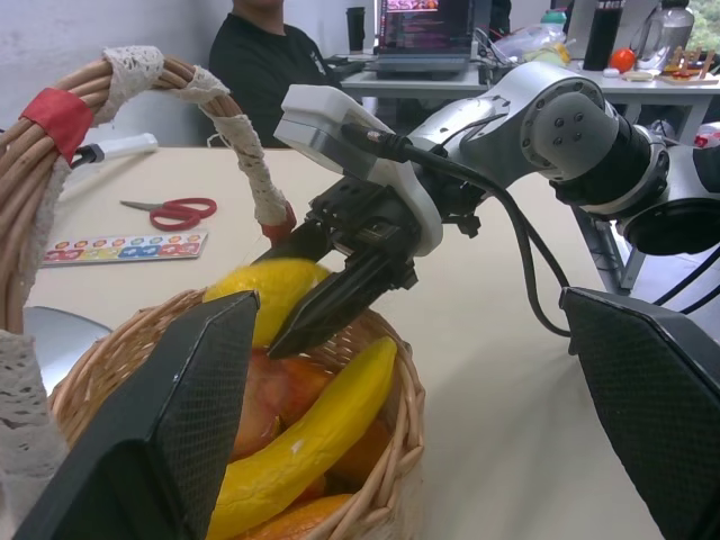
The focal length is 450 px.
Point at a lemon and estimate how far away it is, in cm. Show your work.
Pixel: (281, 281)
Edge pixels: (241, 266), (292, 309)
Size in pixels = sqrt((292 - 241)^2 + (309 - 266)^2) = 67 px
True size ≈ 3.4 cm
Depth = focal length * true size / size in pixels = 450 * 3.4 / 67 = 22.8 cm
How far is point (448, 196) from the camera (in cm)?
26.0
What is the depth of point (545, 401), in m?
0.350
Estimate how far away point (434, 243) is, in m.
0.237
